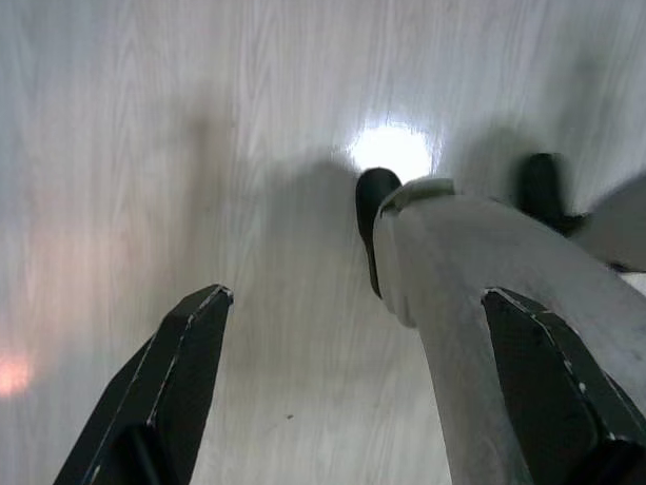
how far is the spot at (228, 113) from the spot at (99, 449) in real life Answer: 544 millimetres or so.
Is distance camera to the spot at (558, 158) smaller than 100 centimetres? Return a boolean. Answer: true
